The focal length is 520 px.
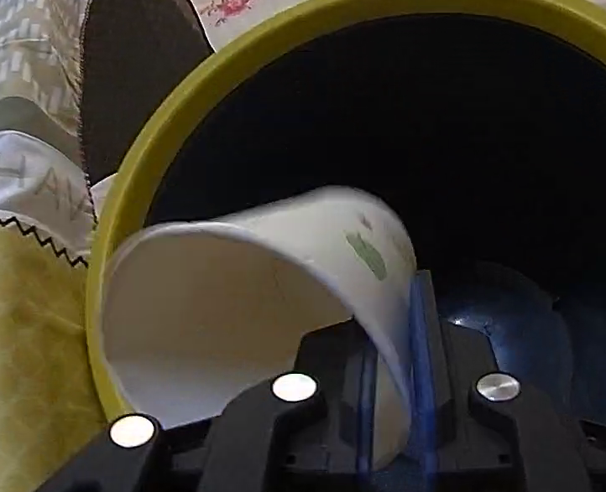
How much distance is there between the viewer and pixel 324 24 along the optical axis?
218mm

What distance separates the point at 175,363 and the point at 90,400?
61 millimetres

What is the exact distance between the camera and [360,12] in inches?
8.36

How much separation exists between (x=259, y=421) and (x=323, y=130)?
0.647 feet

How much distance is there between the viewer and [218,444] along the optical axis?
7.0 centimetres

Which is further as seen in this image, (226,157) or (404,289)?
(226,157)

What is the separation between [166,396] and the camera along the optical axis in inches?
5.07

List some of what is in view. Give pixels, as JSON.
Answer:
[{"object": "white paper cup", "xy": [261, 284]}]

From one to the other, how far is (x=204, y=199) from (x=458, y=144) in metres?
0.13

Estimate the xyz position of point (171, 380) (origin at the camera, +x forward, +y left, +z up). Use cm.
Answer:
(13.0, 3.5, -3.6)

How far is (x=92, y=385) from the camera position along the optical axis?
0.17 meters

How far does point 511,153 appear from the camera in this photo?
231mm

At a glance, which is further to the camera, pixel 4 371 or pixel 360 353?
pixel 4 371

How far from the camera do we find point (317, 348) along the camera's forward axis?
0.10 metres

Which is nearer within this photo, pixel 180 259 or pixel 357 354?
pixel 357 354

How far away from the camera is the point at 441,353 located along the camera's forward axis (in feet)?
0.29

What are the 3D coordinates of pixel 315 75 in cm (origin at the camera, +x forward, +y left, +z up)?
(23.3, -0.5, 7.9)

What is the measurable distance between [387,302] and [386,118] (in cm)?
16.6
